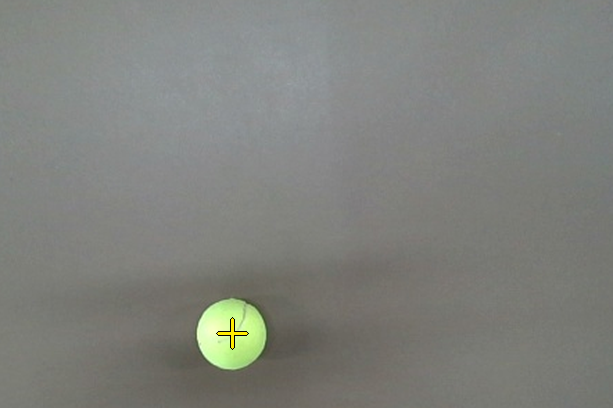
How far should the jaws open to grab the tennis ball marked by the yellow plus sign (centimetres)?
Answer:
About 7.0 centimetres.
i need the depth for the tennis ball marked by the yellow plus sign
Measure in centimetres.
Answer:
About 51.0 centimetres.
